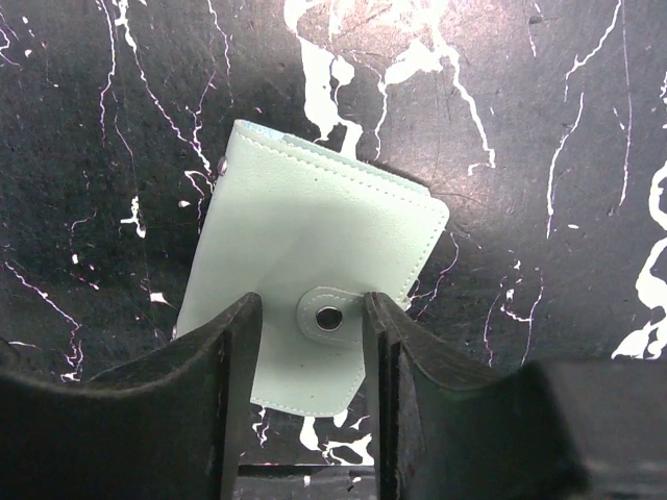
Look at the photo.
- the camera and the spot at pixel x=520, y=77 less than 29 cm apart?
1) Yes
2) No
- 1
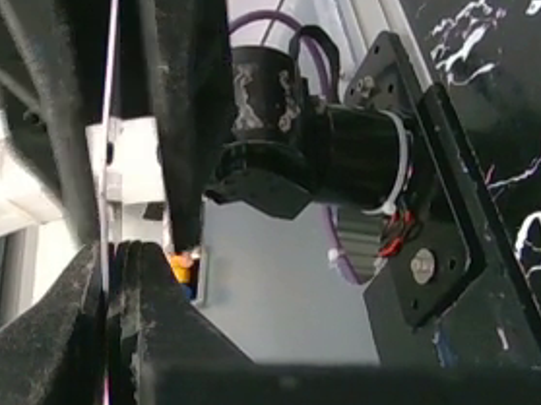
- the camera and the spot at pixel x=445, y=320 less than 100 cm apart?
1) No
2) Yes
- 2
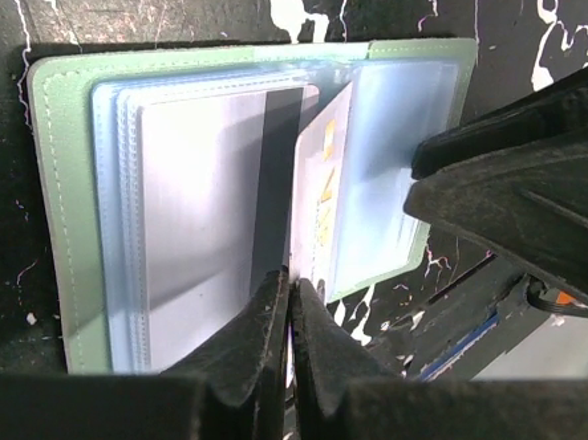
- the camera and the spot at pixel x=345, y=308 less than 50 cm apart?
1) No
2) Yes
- 2
